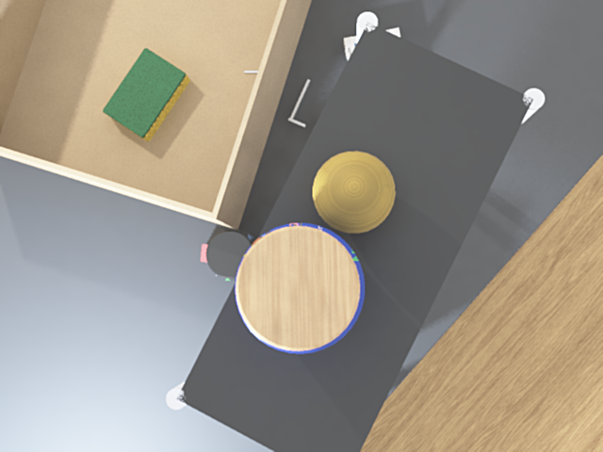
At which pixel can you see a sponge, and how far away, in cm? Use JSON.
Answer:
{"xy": [146, 94], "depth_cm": 100.1}

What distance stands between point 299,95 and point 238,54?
4.37 inches

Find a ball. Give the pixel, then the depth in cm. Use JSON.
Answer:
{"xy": [353, 192], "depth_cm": 52.6}

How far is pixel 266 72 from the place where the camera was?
87.3 centimetres

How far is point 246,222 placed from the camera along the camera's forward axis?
3.321 feet

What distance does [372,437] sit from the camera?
1728 millimetres

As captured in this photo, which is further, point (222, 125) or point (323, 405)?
point (222, 125)

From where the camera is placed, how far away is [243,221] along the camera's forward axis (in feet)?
3.323

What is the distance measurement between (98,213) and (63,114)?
16.1cm

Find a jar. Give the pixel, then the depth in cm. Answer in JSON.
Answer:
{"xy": [300, 288], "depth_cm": 44.8}

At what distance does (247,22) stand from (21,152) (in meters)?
0.395

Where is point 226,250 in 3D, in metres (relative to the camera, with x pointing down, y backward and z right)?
(0.032, -0.883, -0.096)

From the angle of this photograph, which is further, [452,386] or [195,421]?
[452,386]

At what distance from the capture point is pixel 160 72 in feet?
3.287

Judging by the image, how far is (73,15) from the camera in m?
1.054

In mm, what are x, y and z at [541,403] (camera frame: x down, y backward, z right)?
(441, -1707, 596)

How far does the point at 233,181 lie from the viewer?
876 mm

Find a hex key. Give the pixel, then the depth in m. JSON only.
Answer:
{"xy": [298, 104], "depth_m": 1.015}

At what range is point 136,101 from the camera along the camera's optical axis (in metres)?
1.001

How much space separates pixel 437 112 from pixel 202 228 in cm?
50.9

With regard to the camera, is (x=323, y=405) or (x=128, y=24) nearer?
(x=323, y=405)
